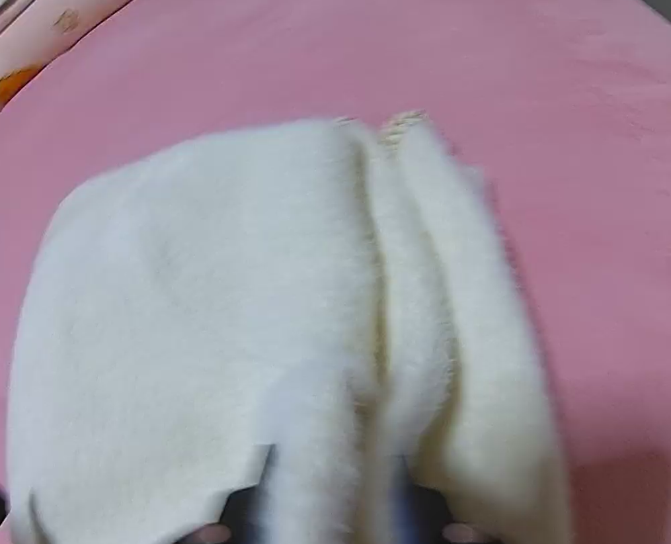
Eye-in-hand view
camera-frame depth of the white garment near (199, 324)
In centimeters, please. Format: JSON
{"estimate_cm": 17.3}

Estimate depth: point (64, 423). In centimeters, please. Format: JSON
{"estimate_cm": 16.8}

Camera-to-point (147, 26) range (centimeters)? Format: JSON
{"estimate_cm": 61.8}

